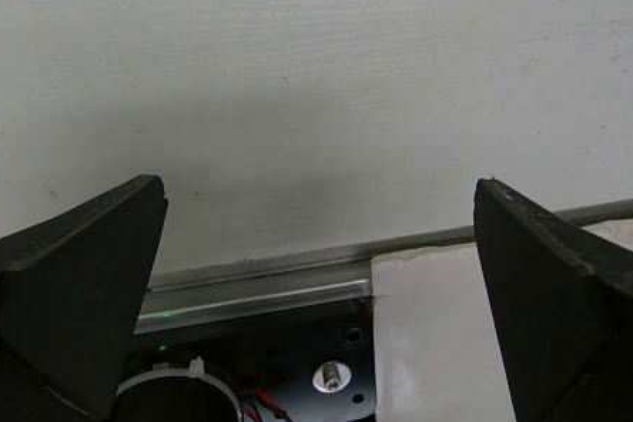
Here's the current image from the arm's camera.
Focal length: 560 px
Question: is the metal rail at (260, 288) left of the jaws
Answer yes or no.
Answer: yes

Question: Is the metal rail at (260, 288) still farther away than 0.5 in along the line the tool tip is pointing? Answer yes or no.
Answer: yes

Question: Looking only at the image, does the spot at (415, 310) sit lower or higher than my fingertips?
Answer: lower

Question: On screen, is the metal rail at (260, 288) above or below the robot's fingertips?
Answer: below

